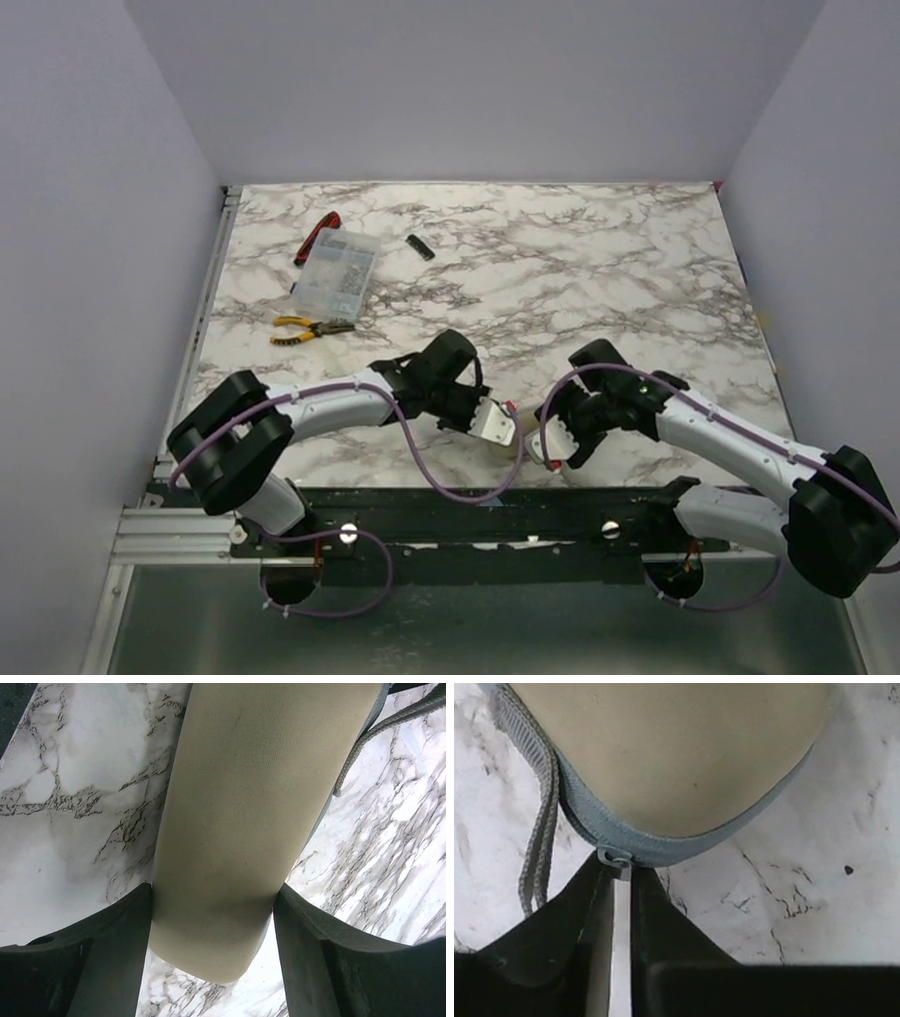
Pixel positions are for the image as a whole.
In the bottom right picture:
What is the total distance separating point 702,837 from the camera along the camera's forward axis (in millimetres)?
123

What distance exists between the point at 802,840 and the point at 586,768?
0.09 m

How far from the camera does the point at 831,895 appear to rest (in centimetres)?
17.3

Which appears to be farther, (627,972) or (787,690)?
(627,972)

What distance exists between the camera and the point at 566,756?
0.11m

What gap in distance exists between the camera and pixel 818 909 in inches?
6.89

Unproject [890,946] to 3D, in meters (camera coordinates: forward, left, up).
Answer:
(0.172, -0.067, -0.030)

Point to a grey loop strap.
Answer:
(546, 795)

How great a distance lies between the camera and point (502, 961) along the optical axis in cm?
7.5

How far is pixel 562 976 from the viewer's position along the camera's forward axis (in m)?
0.07

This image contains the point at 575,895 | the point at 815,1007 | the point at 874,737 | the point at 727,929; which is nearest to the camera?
the point at 815,1007

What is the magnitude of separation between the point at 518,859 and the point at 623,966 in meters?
0.06

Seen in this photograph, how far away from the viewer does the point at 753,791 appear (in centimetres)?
12.3

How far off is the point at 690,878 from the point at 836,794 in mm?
56

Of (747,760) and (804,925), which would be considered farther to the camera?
(804,925)

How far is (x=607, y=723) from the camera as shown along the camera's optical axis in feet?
0.36

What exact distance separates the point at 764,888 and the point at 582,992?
104mm

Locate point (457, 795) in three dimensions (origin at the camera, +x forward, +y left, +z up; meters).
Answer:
(0.198, 0.086, 0.021)
